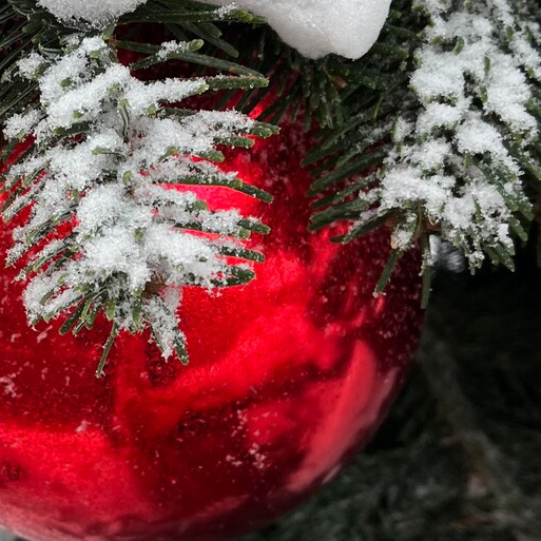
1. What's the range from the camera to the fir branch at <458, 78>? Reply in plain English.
Its depth is about 0.282 m.
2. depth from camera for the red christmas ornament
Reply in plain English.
Approximately 0.316 m.
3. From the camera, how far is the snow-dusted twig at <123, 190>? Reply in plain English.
0.238 m.
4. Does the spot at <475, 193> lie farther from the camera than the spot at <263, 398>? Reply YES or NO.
NO
